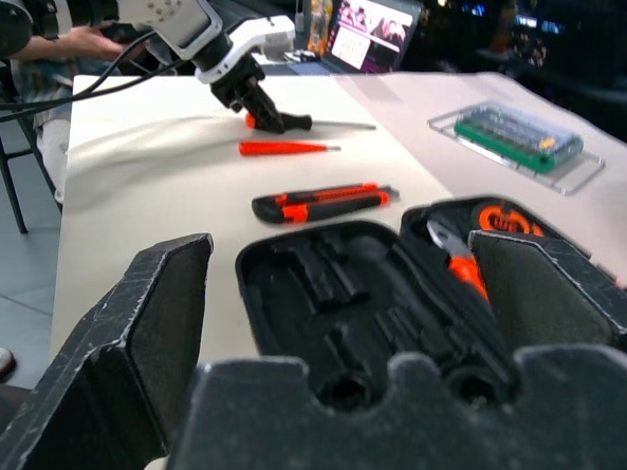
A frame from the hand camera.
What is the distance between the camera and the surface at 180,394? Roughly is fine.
7 cm.

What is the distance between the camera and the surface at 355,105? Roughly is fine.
63 cm.

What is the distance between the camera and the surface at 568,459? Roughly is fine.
4 cm.

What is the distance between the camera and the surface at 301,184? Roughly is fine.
44 cm.

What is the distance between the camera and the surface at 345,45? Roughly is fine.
109 cm.

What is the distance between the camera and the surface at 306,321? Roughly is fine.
28 cm.

